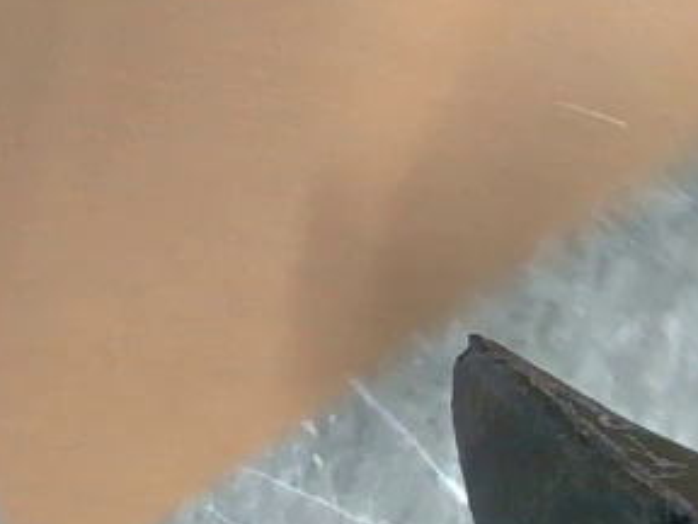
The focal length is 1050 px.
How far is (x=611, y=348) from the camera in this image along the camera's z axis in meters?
0.391

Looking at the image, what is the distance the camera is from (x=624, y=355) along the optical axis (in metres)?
0.390

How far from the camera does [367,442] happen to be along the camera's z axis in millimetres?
407

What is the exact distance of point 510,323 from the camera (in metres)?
0.396

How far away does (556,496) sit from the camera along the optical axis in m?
0.111

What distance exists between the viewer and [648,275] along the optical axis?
38.7cm

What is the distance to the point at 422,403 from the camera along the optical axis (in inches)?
15.88
